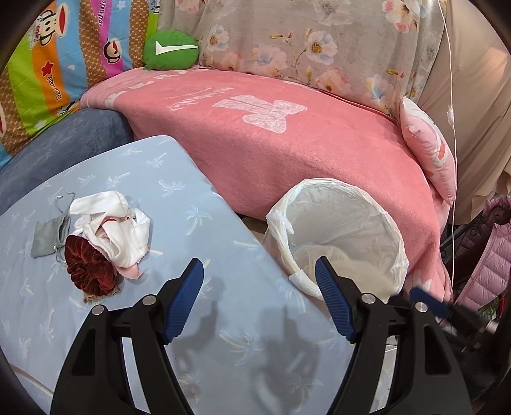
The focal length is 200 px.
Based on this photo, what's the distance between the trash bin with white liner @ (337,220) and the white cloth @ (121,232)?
The white cloth @ (121,232) lies at a distance from the trash bin with white liner @ (337,220) of about 40.3 cm.

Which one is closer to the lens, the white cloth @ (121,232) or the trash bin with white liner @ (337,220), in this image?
Of the white cloth @ (121,232) and the trash bin with white liner @ (337,220), the lower depth value goes to the white cloth.

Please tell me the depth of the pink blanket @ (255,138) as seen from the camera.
Relative to the camera, the pink blanket @ (255,138) sits at a depth of 39.5 cm.

